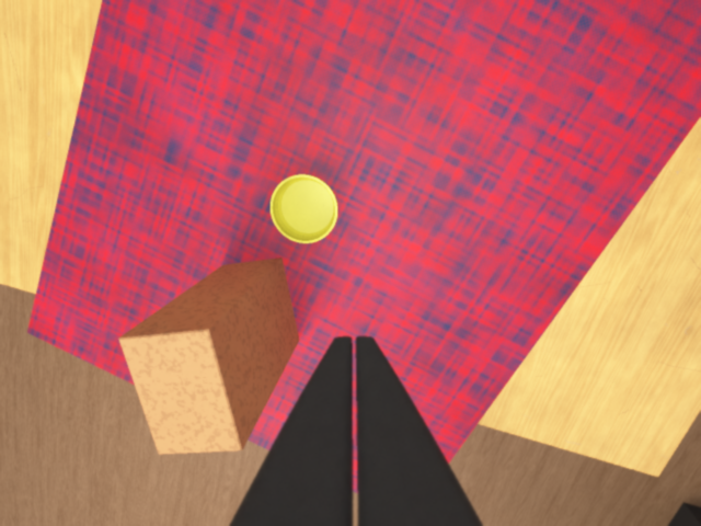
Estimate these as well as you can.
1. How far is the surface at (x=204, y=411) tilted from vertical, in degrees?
90°.
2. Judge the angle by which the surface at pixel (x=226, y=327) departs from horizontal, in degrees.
90°.
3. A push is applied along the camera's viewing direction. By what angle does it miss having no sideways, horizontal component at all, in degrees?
18°.
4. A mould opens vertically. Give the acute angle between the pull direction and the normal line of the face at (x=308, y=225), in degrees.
0°.
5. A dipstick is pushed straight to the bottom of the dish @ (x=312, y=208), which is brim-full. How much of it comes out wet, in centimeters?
1.3 centimetres.
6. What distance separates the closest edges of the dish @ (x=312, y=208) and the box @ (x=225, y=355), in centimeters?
2.3 centimetres.
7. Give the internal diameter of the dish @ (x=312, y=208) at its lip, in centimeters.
4.9 centimetres.
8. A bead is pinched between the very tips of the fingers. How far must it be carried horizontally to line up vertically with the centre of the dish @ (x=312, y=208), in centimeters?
6.1 centimetres.
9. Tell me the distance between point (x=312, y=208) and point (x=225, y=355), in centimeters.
14.0 centimetres.
